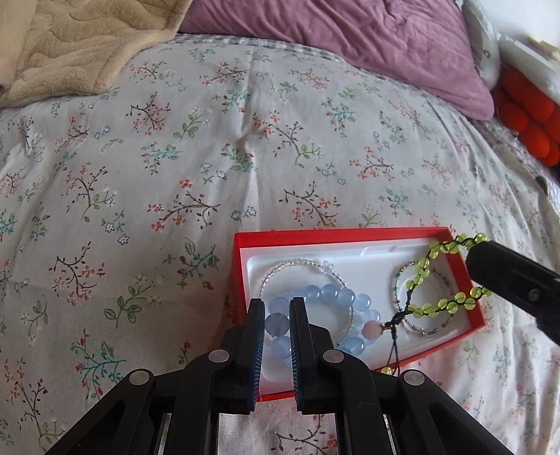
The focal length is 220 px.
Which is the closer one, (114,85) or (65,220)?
(65,220)

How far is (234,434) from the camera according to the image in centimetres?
12.7

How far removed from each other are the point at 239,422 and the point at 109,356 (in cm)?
9.7

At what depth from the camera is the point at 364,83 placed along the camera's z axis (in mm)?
335

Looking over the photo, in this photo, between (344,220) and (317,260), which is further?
(344,220)

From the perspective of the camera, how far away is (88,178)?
0.196 m

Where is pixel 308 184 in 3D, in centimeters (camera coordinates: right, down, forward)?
(2.8, -4.9, 24.4)

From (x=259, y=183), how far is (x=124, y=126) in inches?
7.28

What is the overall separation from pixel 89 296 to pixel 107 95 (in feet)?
0.854

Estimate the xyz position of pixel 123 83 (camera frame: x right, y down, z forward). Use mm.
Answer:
(-210, -204, 250)

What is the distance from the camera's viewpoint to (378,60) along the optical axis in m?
0.415

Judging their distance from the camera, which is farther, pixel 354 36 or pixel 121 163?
pixel 354 36

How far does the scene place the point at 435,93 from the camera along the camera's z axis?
0.457 meters

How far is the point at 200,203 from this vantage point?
206mm

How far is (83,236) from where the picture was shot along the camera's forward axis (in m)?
0.168

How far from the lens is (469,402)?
150 mm

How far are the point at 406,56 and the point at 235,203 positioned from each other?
52.0 cm

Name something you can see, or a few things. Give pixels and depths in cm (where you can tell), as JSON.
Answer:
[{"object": "green bracelet", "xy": [425, 261]}, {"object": "red box", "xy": [335, 235], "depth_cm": 16.4}, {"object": "blue bracelet", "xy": [331, 292]}]
